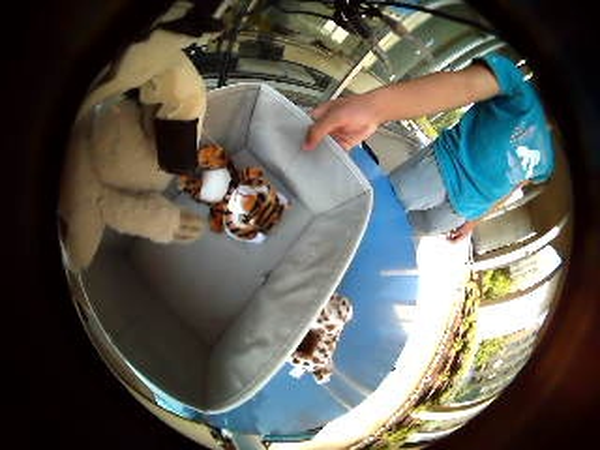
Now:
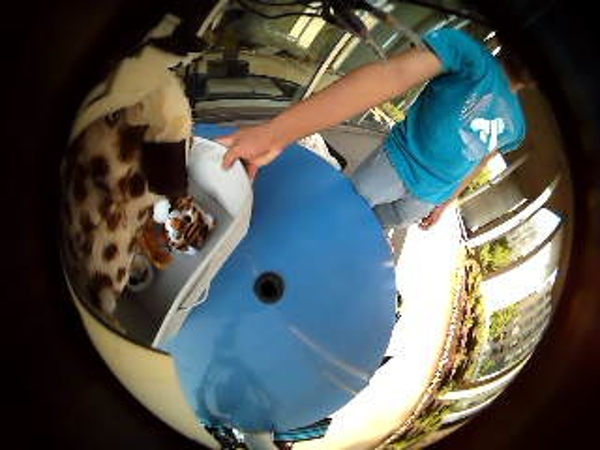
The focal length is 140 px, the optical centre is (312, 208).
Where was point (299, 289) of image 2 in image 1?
hidden
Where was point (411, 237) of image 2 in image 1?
[422, 249]
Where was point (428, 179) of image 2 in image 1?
[471, 192]
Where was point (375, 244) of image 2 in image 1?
[404, 251]
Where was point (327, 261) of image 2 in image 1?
[364, 265]
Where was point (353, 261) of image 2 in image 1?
[387, 268]
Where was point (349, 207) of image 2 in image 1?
[388, 208]
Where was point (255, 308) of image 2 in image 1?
hidden
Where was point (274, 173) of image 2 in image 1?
hidden
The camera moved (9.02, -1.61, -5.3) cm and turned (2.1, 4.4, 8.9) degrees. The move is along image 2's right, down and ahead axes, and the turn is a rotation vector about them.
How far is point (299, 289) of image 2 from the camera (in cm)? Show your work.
In image 1: hidden, so can't triangulate
Estimated depth ≈ 32.5 cm
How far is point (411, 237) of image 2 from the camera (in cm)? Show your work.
In image 1: (422, 249)
Lens distortion: too large to triangulate
Estimated depth ≈ 244.3 cm
